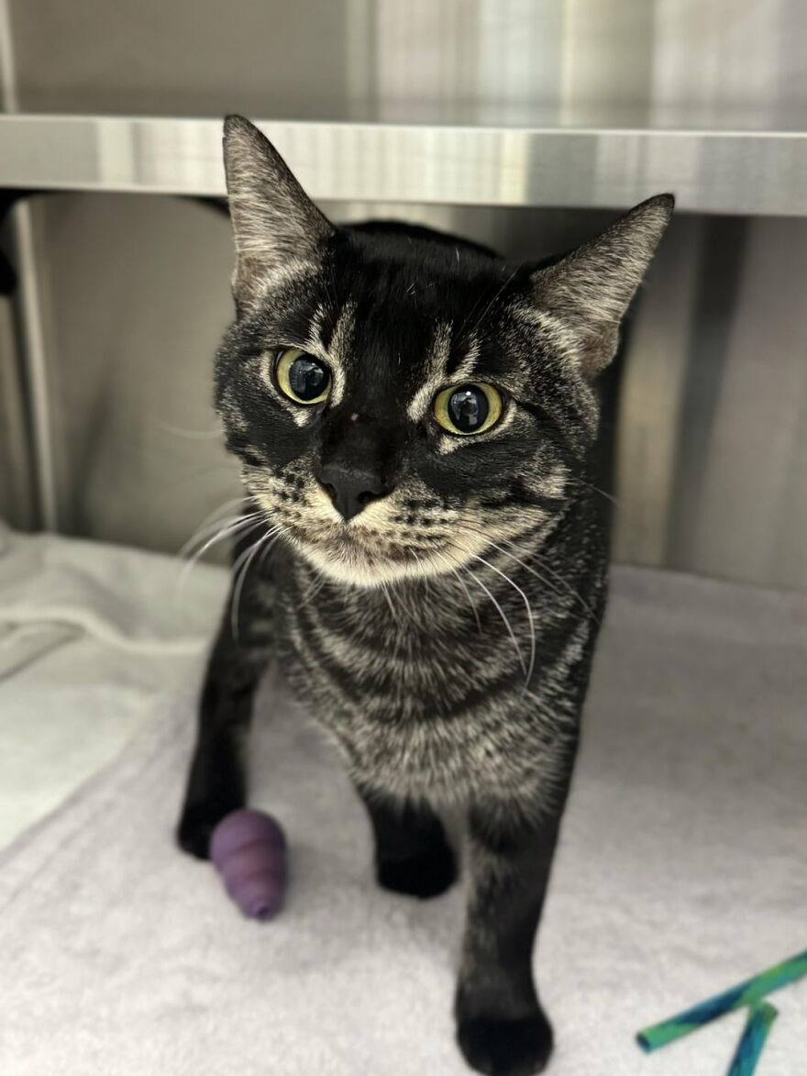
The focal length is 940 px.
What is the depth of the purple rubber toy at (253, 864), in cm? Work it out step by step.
Opposite edges: (248, 807), (249, 919)
True span ~ 4.1 cm
Span in pixels = sqrt((249 - 248)**2 + (919 - 807)**2) = 112 px
Distance from the camera = focal length * true span / span in pixels = 940 * 4.1 / 112 = 34.4 cm
